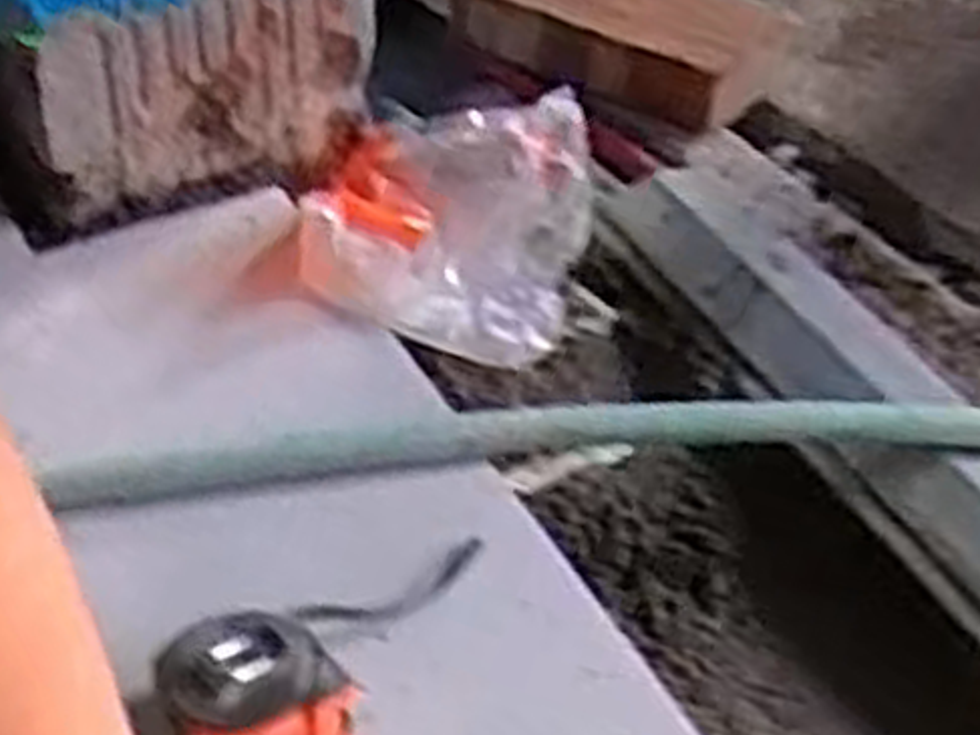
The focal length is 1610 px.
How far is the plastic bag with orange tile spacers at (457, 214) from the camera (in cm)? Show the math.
Edges: (297, 231), (591, 229)
Physical span ≈ 15.7 cm
Span in pixels = √((591 − 297)² + (231 − 229)²) = 294 px
Distance = focal length × physical span / span in pixels = 1610 × 15.7 / 294 = 86.0 cm
